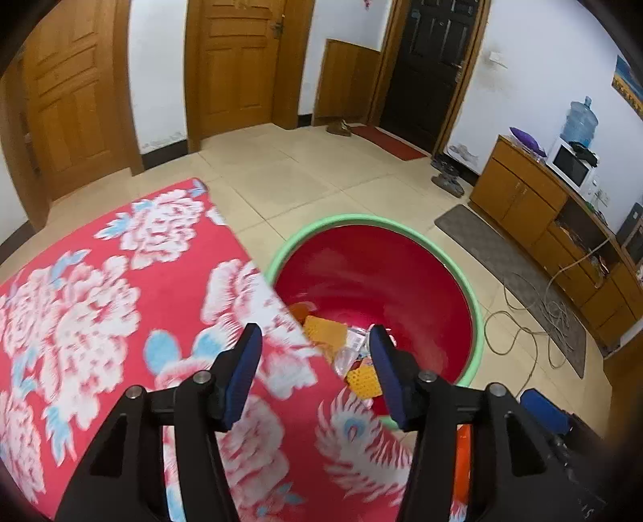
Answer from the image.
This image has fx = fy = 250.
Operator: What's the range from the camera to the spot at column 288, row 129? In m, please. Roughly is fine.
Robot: 1.93 metres
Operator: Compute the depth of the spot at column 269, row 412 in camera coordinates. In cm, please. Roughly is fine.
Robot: 15 centimetres
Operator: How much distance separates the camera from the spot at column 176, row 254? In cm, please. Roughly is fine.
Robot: 22 centimetres
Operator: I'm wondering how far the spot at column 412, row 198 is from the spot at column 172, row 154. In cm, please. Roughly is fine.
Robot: 165 centimetres
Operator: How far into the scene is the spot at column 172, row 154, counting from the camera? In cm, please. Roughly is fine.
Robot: 138 centimetres
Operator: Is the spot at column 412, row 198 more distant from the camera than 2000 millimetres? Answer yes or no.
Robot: no
